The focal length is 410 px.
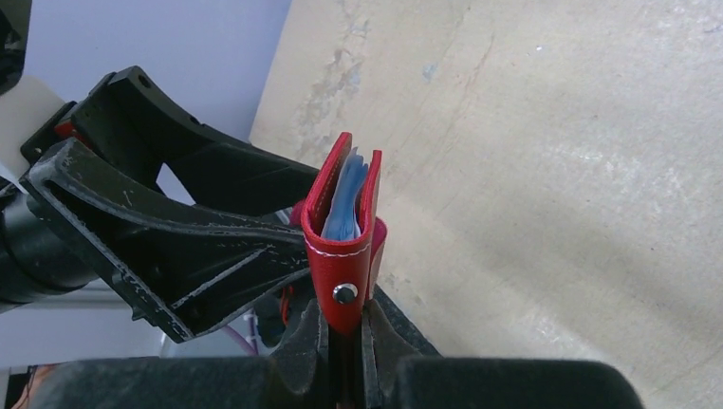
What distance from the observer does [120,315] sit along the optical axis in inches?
28.33

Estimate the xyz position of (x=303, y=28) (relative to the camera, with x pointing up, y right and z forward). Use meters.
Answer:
(0.230, -0.077, 0.545)

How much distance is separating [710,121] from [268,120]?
50.1 centimetres

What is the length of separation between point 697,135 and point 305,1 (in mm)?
488

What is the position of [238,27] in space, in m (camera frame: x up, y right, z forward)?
(0.252, -0.176, 0.590)

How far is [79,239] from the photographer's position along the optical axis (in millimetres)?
153

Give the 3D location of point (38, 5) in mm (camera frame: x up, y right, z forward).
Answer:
(234, -381, 479)

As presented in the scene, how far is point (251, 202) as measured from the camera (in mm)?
240

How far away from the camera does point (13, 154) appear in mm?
151

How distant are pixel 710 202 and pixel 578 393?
213mm

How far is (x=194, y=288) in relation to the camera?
0.603 ft

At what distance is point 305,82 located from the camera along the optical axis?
0.518 metres

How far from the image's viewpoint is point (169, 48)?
56.1 centimetres

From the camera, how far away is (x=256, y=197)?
9.39 inches

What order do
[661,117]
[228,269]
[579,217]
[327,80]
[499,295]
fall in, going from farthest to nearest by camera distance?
1. [327,80]
2. [499,295]
3. [579,217]
4. [661,117]
5. [228,269]

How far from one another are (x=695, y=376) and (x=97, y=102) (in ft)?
0.979

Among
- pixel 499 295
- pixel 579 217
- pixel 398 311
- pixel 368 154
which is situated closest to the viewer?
pixel 579 217

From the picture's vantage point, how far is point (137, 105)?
20.1 cm

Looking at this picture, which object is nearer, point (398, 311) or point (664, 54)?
point (664, 54)

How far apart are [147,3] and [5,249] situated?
1.519 feet

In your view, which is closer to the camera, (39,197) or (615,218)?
(39,197)

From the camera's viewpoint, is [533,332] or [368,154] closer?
[533,332]

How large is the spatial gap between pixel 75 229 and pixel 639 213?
0.256 metres
